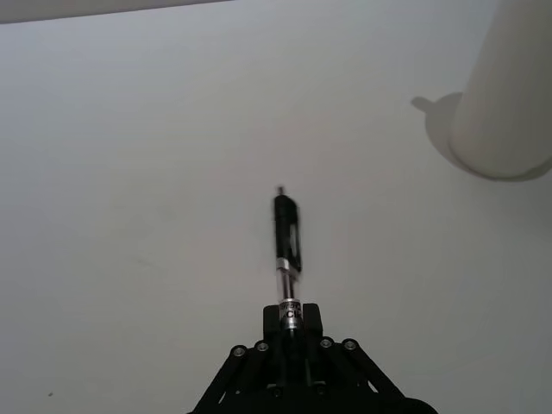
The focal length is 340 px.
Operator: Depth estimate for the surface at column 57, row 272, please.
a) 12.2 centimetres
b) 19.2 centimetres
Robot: b) 19.2 centimetres
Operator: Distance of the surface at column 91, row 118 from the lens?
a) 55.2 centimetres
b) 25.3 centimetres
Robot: b) 25.3 centimetres
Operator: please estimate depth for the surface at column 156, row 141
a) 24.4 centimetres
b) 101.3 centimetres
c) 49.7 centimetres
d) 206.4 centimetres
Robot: a) 24.4 centimetres
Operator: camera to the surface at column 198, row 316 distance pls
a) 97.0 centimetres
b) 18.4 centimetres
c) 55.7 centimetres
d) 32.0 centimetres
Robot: b) 18.4 centimetres
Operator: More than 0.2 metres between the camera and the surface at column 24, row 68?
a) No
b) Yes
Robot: b) Yes
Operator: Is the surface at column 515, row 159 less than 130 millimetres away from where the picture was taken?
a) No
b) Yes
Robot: a) No
